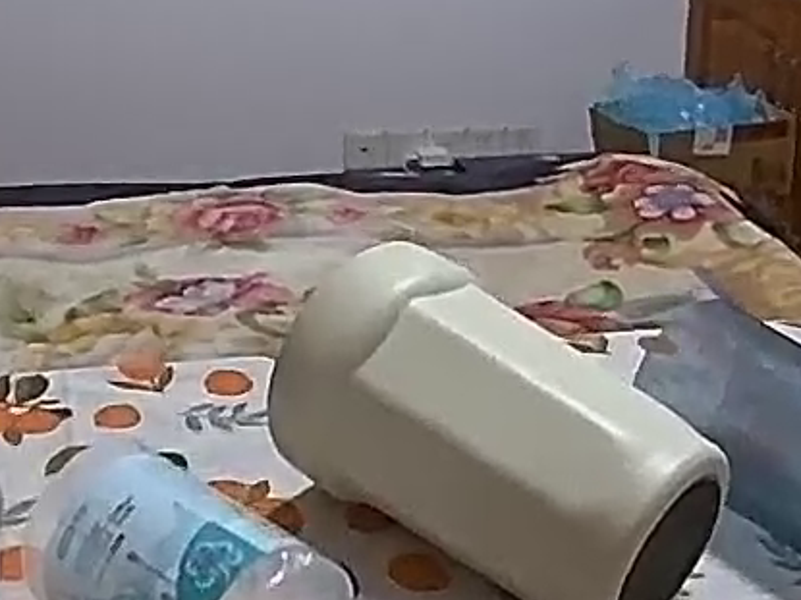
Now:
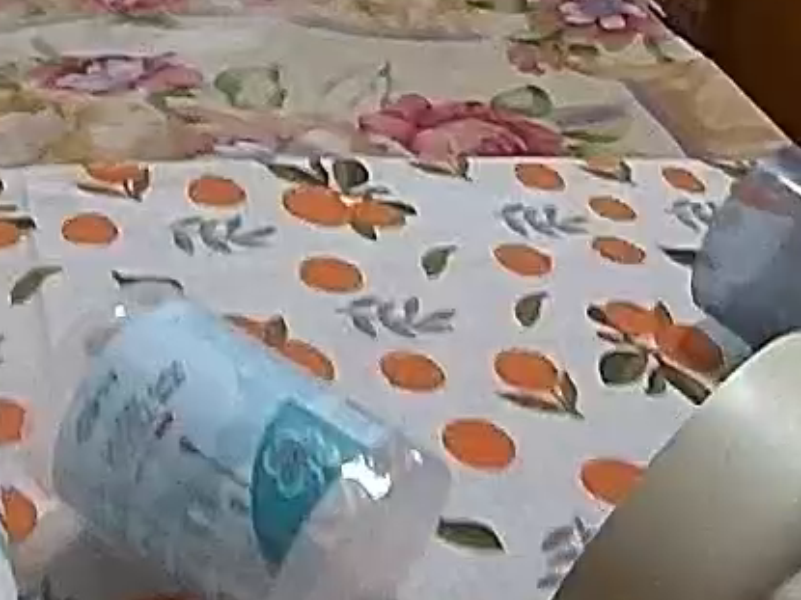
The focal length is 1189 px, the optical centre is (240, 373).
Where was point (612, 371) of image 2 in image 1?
hidden
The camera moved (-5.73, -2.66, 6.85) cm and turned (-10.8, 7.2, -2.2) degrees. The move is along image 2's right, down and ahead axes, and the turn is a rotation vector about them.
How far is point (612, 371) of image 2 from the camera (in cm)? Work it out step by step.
Same point in image 1: hidden, so can't triangulate
Depth by eye ~ 35.9 cm
